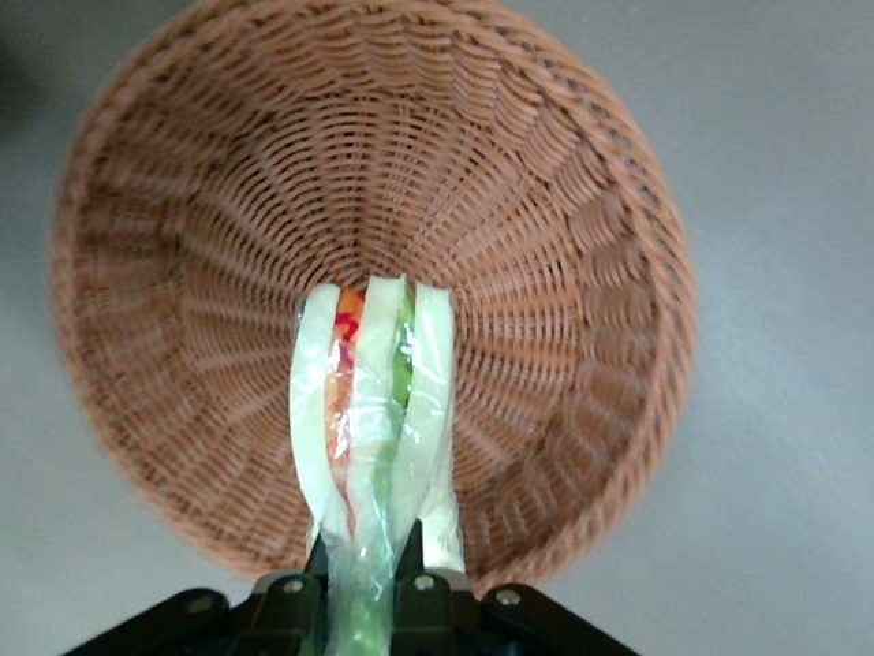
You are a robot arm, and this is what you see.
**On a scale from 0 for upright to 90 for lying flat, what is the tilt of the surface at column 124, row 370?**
33°

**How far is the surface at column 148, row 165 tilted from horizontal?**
58°

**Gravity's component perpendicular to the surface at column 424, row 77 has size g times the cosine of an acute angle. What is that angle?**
65°

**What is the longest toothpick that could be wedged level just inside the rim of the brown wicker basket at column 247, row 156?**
26.7 centimetres

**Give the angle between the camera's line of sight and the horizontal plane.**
72°

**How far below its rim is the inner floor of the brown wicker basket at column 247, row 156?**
4.3 centimetres

